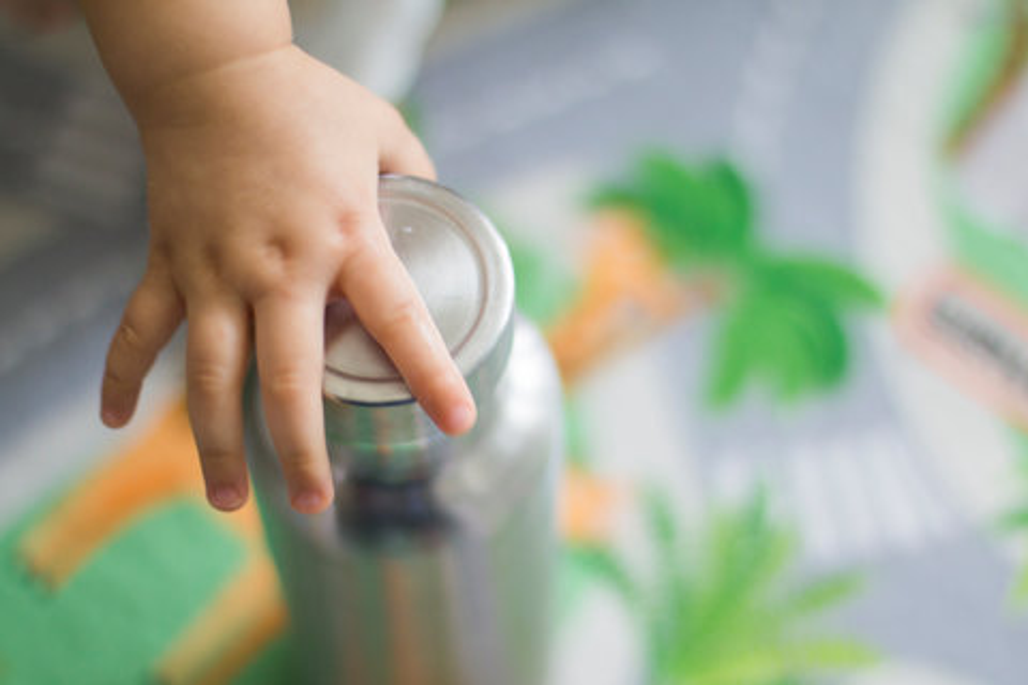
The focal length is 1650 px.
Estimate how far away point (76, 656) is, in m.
0.51
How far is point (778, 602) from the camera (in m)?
0.52
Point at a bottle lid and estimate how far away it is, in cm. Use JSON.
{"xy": [442, 283], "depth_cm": 34.8}
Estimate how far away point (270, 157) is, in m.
0.34
